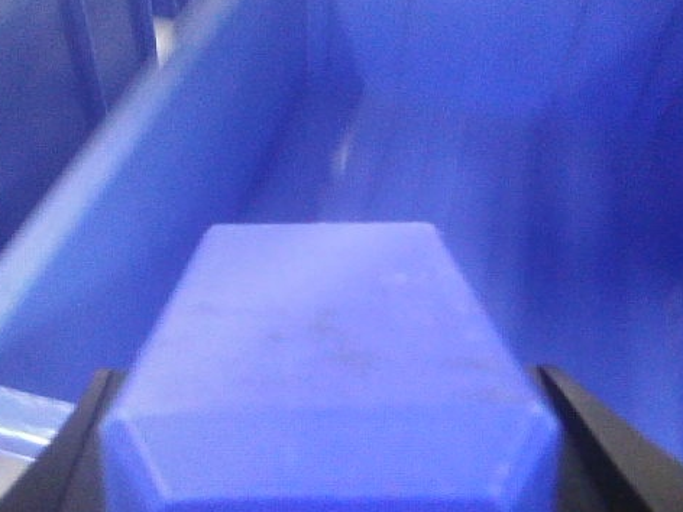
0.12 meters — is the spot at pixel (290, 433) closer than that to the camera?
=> yes
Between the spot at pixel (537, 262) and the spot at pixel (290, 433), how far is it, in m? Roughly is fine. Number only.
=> 0.47
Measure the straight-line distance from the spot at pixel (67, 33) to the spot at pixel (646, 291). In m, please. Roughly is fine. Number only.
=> 0.44
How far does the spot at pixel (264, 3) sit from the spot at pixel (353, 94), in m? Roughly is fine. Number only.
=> 0.17
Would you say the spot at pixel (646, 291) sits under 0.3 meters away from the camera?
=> no
